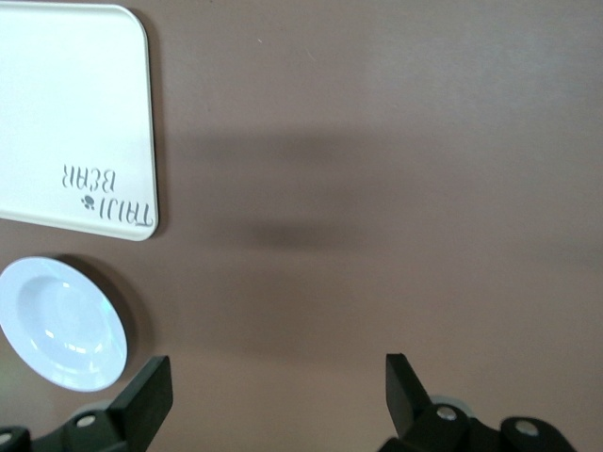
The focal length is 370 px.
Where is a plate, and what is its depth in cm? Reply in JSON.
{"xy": [59, 322], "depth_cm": 55.0}
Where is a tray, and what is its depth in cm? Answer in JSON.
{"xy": [78, 157], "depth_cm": 45.7}
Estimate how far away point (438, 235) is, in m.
0.38
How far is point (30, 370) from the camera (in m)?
0.62
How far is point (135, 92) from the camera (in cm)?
41.2
